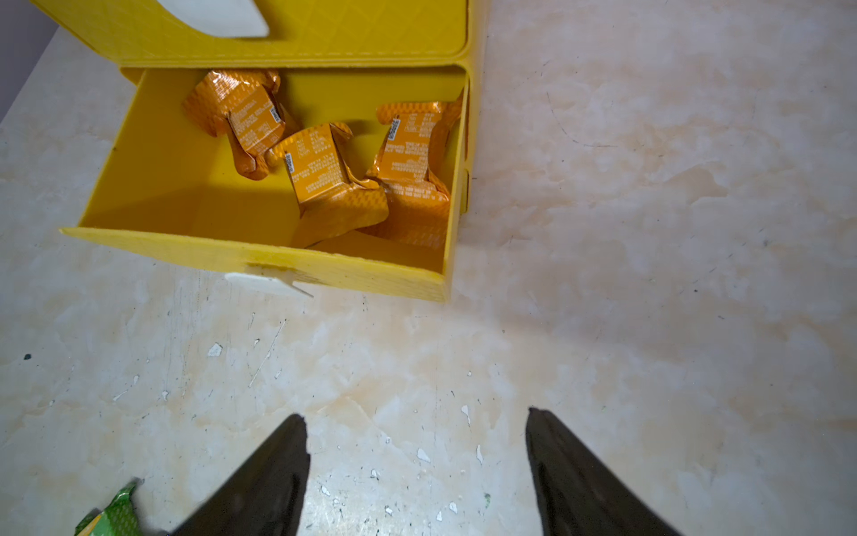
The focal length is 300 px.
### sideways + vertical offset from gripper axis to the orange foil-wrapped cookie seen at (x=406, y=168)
To center the orange foil-wrapped cookie seen at (x=406, y=168) on the tool axis, the gripper moves 0.3 in to the left and 2.1 in up.

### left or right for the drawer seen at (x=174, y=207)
Left, I think.

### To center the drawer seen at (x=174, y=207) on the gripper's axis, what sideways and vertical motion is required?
Aligning the claw with the drawer seen at (x=174, y=207) in the gripper frame takes 6.2 in to the left and 1.1 in up.

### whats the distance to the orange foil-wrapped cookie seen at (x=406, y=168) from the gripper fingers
About 5.1 in from the orange foil-wrapped cookie seen at (x=406, y=168).

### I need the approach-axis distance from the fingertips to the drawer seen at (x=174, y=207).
Estimated 4.8 in.

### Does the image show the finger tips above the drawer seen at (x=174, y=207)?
No.

